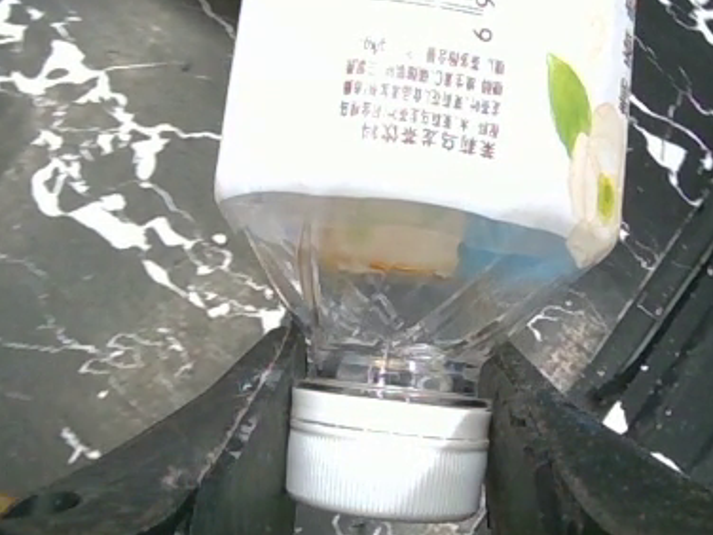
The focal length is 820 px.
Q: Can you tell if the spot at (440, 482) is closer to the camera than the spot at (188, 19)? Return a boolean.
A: True
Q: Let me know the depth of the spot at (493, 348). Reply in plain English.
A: That's 0.116 m.
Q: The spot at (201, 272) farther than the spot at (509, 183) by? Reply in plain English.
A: by 0.228 m
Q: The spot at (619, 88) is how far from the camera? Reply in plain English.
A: I'd estimate 0.103 m.
